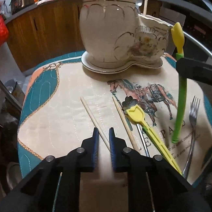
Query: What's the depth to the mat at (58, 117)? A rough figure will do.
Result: 13 cm from the camera.
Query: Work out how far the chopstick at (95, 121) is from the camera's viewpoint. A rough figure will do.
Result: The depth is 13 cm.
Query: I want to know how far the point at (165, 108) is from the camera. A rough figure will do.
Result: Estimated at 15 cm.
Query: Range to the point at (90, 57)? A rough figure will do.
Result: Depth: 16 cm.
